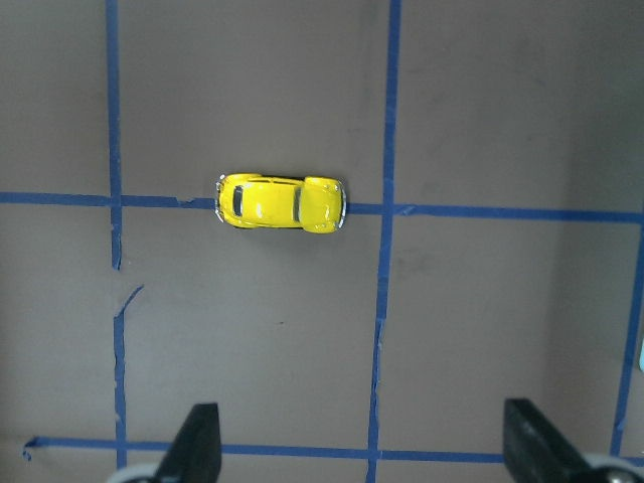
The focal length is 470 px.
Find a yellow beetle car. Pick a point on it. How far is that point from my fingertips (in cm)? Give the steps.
Where the fingertips would meet: pixel (359, 413), depth ≈ 16.0 cm
Yellow beetle car: pixel (309, 203), depth ≈ 39.5 cm
Forward = object depth - fingertip depth = 39.5 - 16.0 = 23.5 cm
Right of the fingertips ≈ -2.7 cm
Down from the fingertips ≈ -8.9 cm
Total distance = √(forward² + right² + down²) = √(23.5² + (-2.7)² + (-8.9)²) = 25.3 cm
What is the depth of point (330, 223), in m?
0.405
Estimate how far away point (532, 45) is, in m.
0.402
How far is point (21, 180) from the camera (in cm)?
41.9
